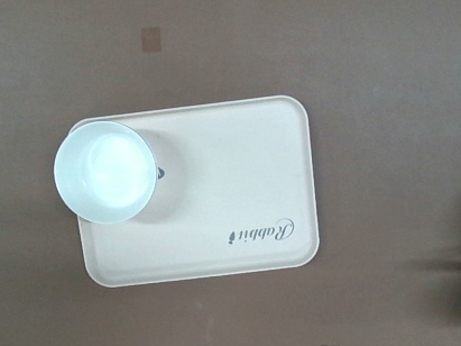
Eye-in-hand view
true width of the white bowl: 0.119 meters
